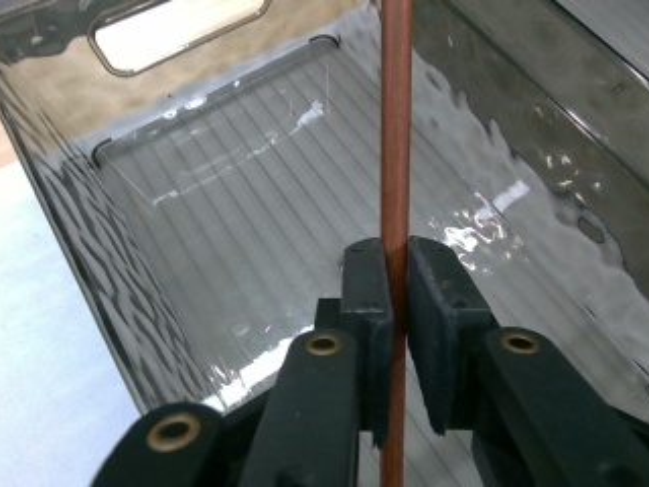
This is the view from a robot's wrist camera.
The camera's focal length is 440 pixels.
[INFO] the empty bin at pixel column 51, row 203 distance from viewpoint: 13.7 cm
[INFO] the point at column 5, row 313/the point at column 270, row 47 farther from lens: the point at column 270, row 47
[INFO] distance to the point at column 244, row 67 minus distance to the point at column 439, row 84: 5.6 cm
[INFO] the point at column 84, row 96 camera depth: 21.1 cm
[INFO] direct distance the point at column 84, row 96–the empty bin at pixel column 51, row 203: 9.7 cm
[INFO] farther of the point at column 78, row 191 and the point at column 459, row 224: the point at column 459, row 224
